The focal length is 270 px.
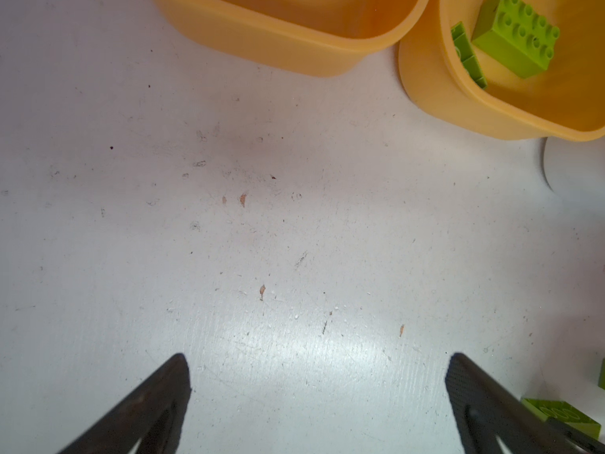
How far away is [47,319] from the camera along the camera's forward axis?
17.5 cm

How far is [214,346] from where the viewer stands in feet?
0.643

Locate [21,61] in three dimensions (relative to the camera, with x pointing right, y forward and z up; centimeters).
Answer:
(-15.8, 15.8, 8.8)

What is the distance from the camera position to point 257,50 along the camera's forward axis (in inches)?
5.86

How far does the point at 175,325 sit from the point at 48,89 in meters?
0.153

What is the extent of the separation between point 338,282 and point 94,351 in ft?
0.550

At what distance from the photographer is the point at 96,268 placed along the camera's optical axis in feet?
0.580

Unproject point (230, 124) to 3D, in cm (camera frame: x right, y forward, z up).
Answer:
(-4.8, 18.2, 6.6)

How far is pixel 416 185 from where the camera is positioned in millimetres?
214

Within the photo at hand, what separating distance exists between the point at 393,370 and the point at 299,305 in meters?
0.102

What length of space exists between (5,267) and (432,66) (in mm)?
278

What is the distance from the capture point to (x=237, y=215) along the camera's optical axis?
0.622 ft

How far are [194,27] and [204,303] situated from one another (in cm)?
15.7

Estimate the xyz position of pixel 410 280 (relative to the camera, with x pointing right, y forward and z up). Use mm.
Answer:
(92, 222, -42)

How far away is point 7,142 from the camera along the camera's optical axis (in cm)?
16.1

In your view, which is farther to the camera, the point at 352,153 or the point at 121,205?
the point at 352,153

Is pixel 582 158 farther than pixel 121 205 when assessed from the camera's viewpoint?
Yes

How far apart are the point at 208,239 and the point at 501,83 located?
267 mm

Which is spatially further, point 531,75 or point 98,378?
point 531,75

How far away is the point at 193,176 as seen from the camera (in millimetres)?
181

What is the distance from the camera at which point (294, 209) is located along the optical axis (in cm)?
19.7
